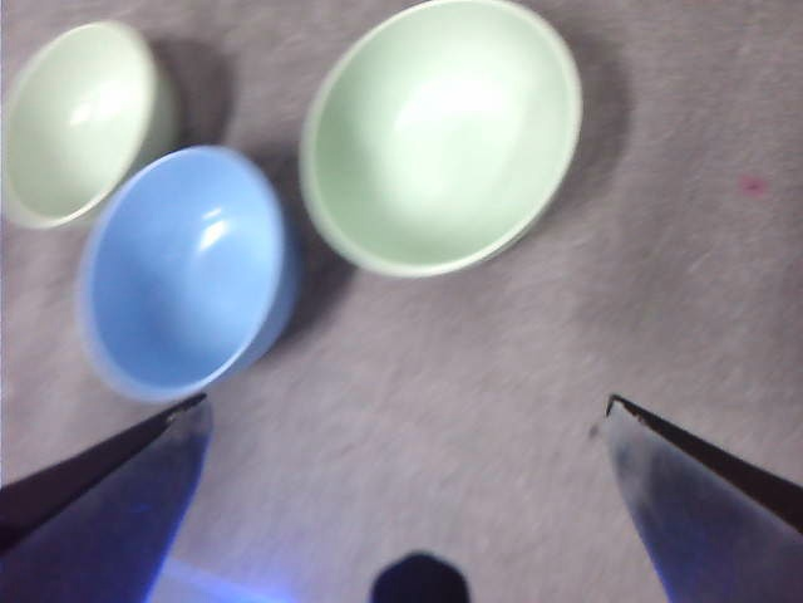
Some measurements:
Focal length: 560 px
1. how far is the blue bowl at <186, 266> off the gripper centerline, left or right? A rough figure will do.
Left by 15cm
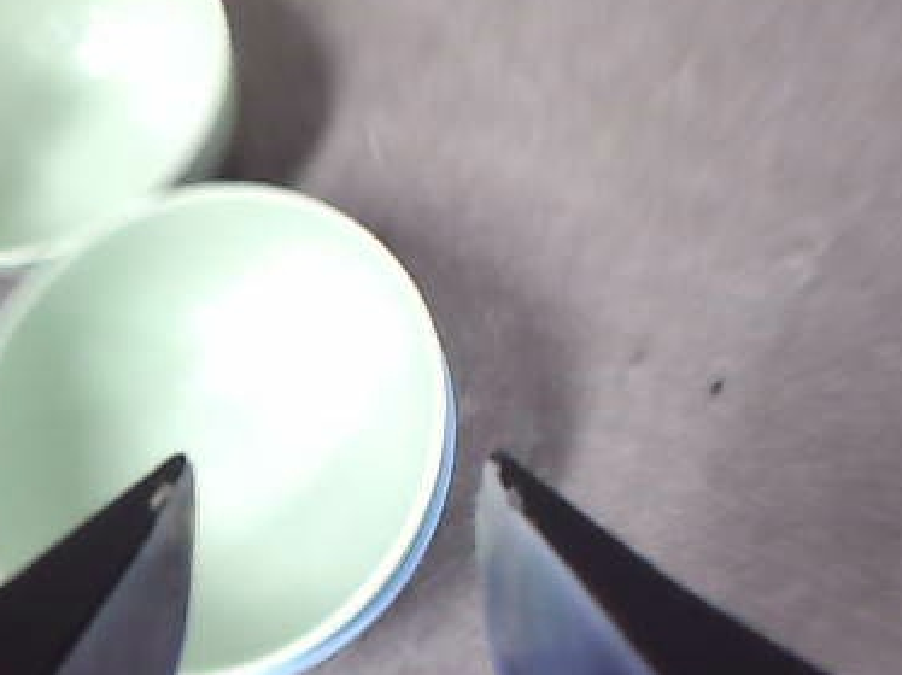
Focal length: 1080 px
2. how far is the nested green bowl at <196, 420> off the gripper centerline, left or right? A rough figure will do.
Left by 5cm
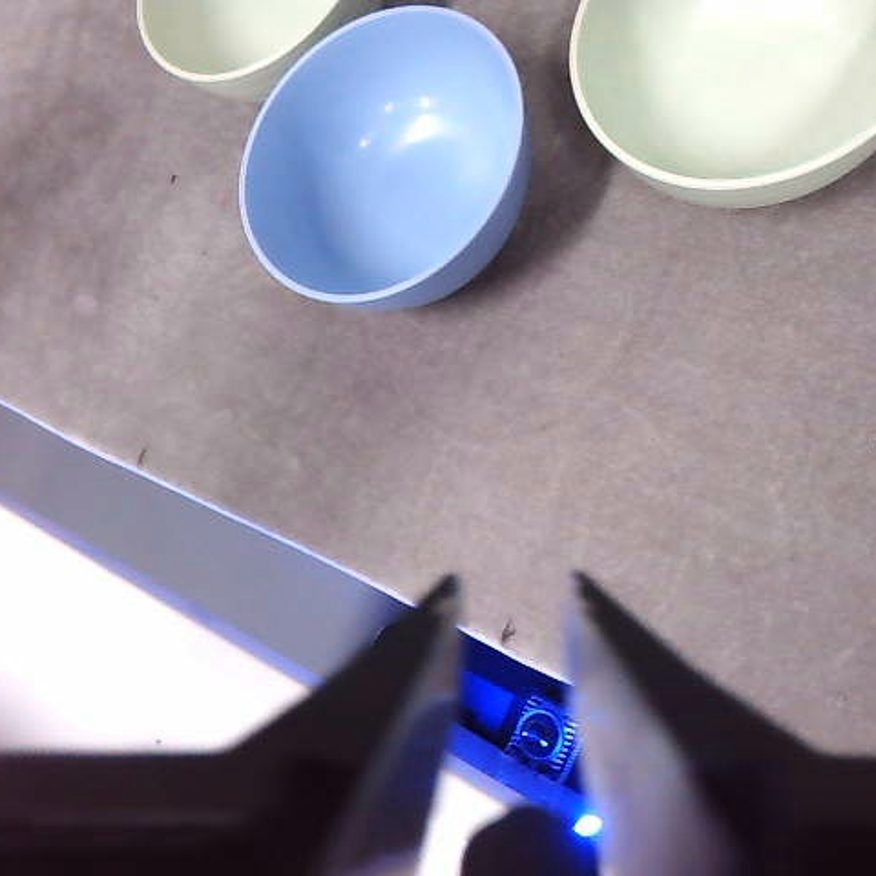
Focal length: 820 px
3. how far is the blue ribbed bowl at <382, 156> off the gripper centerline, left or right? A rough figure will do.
Left by 7cm
